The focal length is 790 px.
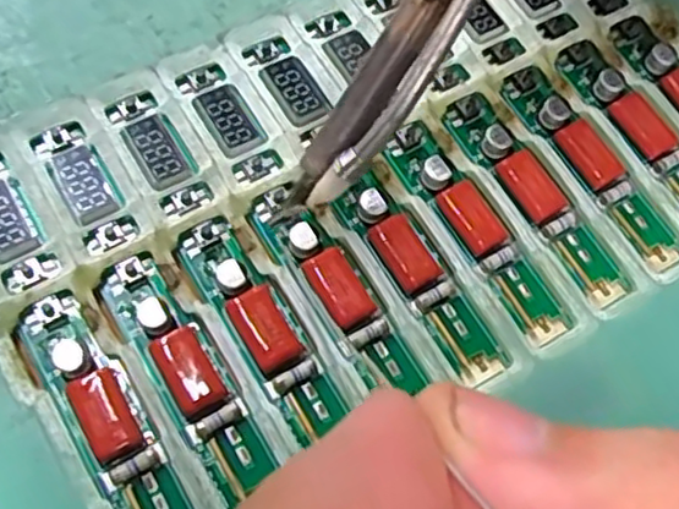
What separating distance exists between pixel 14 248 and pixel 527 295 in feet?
0.34

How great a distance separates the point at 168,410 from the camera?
0.488 feet

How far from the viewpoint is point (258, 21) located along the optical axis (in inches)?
7.25

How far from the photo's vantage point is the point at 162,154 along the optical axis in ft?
0.55

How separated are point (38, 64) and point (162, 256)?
0.05m

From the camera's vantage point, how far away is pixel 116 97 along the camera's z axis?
6.89 inches

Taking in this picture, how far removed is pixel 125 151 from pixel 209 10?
41mm

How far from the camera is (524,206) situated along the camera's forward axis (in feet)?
0.57

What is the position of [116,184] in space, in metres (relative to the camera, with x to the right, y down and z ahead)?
(-0.046, -0.015, 0.165)

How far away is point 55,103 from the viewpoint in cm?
17.0

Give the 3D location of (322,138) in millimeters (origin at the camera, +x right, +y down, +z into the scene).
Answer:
(-3, -23, 160)

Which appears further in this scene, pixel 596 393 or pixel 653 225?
pixel 653 225

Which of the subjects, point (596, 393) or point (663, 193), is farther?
point (663, 193)

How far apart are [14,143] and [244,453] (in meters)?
0.08

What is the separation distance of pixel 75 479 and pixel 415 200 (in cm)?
8.6

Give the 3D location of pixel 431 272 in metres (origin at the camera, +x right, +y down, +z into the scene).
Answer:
(0.019, 0.004, 0.162)

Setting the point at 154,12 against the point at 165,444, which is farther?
the point at 154,12

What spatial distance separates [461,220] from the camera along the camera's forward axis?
0.17m

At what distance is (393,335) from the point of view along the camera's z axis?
0.524 feet

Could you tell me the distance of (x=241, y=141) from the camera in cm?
17.2

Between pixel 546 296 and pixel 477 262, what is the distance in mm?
16
